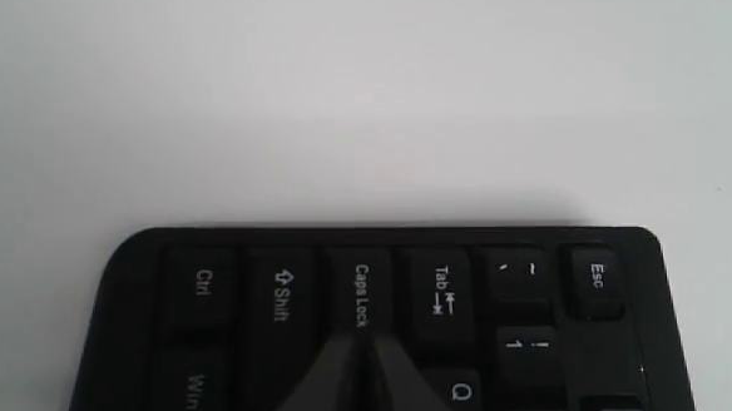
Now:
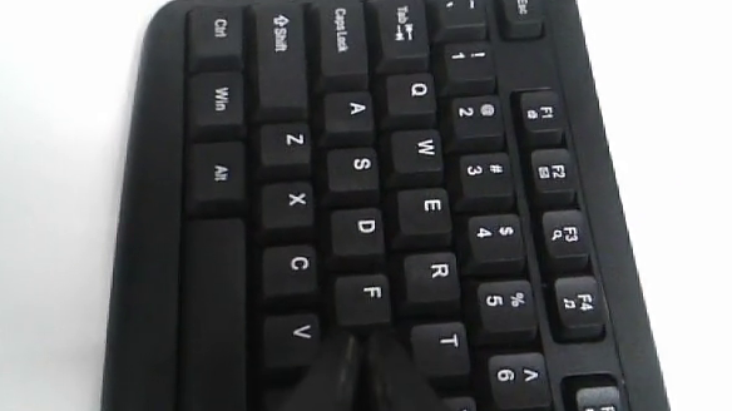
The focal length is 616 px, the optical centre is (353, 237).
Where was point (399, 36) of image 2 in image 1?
[436, 310]
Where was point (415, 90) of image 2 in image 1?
[456, 392]
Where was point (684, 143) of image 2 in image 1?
out of view
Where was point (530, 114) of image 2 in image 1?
out of view
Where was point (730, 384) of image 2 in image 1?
out of view
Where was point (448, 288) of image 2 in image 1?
out of view
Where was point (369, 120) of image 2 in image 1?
out of view
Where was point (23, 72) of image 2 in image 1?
out of view
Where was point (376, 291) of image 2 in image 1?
out of view
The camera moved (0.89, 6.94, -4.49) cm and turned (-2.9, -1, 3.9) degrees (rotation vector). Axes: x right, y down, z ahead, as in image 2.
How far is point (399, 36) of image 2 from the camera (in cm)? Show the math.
Match in image 1: (436, 310)
Lens distortion: small
With the camera's turn undone = (436, 310) rotated by (2.9, 1, -3.9) degrees = (450, 273)
Disparity in y = 273 − 36 = 237 px
Pixels from centre = 273 − 237 = 36 px
Depth = (focal length × move down − pixels from centre × move ahead) ÷ disparity = (616 × 6.94 − 36 × (-4.49)) ÷ 237 = (4275.04 − (-161.64)) ÷ 237 = 4436.68 ÷ 237 = 18.7 cm
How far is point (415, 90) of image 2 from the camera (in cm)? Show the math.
Match in image 1: (456, 392)
Lens distortion: small
With the camera's turn undone = (456, 392) rotated by (2.9, 1, -3.9) degrees = (475, 352)
Disparity in y = 352 − 90 = 262 px
Pixels from centre = 352 − 237 = 115 px
Depth = (focal length × move down − pixels from centre × move ahead) ÷ disparity = (616 × 6.94 − 115 × (-4.49)) ÷ 262 = (4275.04 − (-516.35)) ÷ 262 = 4791.39 ÷ 262 = 18.3 cm
